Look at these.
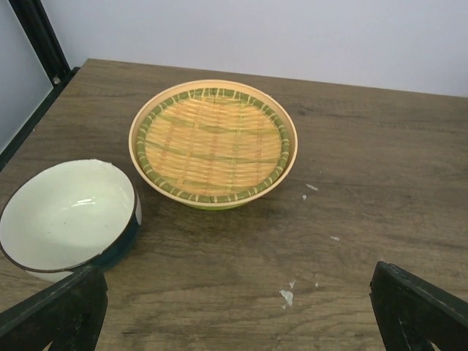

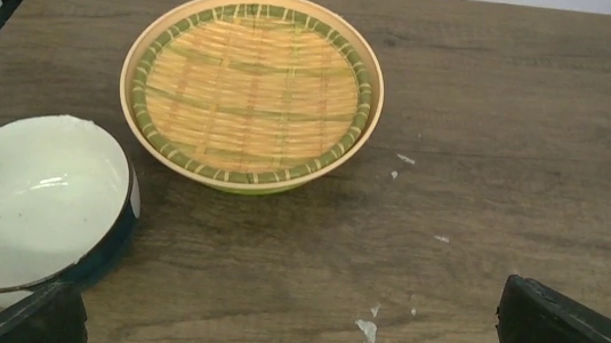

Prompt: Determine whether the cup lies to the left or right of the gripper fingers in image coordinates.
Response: left

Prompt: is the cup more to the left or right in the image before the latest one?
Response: left

